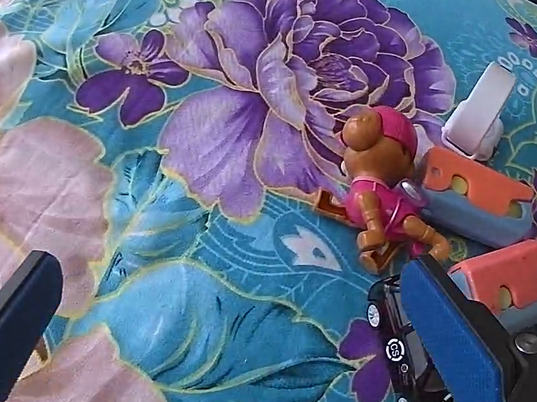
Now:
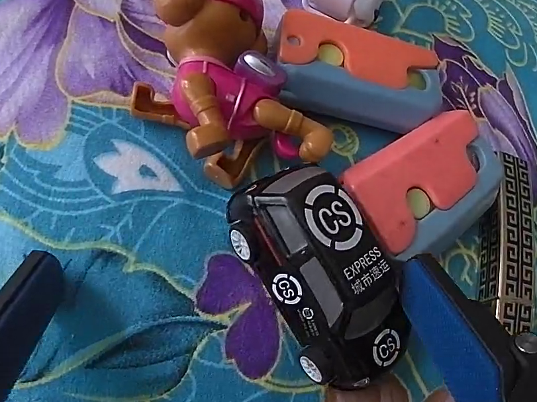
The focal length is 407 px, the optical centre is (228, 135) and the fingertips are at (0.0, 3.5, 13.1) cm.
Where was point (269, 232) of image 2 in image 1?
[392, 308]
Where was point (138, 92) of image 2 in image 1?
[322, 195]
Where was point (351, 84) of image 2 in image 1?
[469, 210]
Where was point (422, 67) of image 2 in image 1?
[521, 200]
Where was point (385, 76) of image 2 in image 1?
[493, 205]
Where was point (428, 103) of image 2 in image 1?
[521, 229]
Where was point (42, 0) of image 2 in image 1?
[241, 99]
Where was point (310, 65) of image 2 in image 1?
[444, 192]
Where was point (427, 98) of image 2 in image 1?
[520, 225]
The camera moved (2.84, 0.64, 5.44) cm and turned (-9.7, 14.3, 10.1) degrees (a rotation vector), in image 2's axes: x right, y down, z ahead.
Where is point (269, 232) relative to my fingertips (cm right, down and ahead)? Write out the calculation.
Same point in image 1: (392, 308)
Lens distortion: too large to triangulate
Depth by eye ≈ 10.7 cm
Right of the camera = (x − centre x) × depth ÷ focal length = (269 − 228) × 10.7 ÷ 407 = 1.1 cm
Down from the camera = (y − centre y) × depth ÷ focal length = (232 − 135) × 10.7 ÷ 407 = 2.6 cm
From the fingertips = (right, down, depth) − fingertips = (1.1, 2.6, 10.7) − (0.0, 3.5, 13.1) = (1.1, -0.9, -2.4) cm
If I closed now, would that point be between the fingertips? maybe
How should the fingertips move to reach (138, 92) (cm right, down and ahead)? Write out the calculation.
Same point in image 1: (322, 195)
Lens distortion: small
With the camera's turn undone = (322, 195) rotated by (9.7, -14.3, -10.1) degrees = (221, 117)
Parallax in x = 221 − 138 = 83 px
Pixels from centre = 221 − 228 = -7 px
Depth = (focal length × move right − pixels from centre × move ahead) ÷ parallax = (407 × 2.84 − (-7) × 5.44) ÷ 83 = (1155.88 − (-38.08)) ÷ 83 = 1193.96 ÷ 83 = 14.4 cm
Right of the camera = (x − centre x) × depth ÷ focal length = (138 − 228) × 14.4 ÷ 407 = -3.2 cm
Down from the camera = (y − centre y) × depth ÷ focal length = (92 − 135) × 14.4 ÷ 407 = -1.5 cm
From the fingertips = (right, down, depth) − fingertips = (-3.2, -1.5, 14.4) − (0.0, 3.5, 13.1) = (-3.2, -5.0, 1.3) cm
If I closed now, would that point be between the fingertips? no
